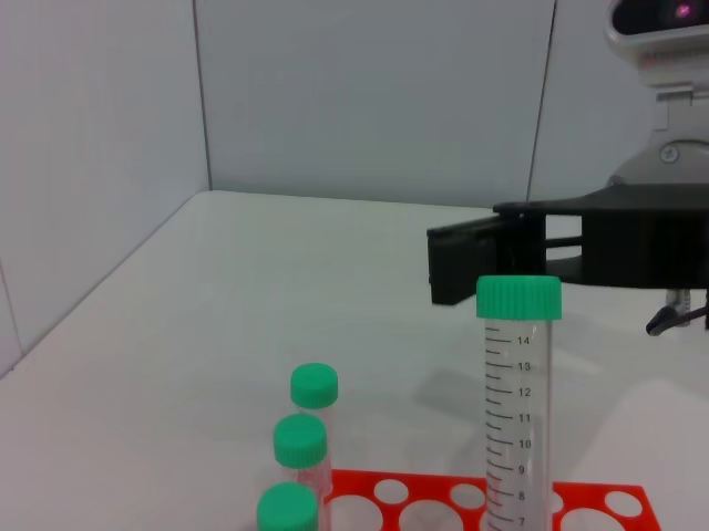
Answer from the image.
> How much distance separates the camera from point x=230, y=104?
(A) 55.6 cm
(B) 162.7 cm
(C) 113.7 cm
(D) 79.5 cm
(D) 79.5 cm
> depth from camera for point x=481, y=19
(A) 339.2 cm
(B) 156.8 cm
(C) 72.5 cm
(C) 72.5 cm
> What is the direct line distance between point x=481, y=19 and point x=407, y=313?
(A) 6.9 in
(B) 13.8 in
(B) 13.8 in
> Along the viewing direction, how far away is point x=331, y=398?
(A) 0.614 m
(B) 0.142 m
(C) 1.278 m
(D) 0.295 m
(D) 0.295 m
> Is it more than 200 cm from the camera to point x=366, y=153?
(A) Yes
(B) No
(B) No
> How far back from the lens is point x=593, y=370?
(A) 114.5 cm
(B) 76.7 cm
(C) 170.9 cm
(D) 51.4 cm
(D) 51.4 cm
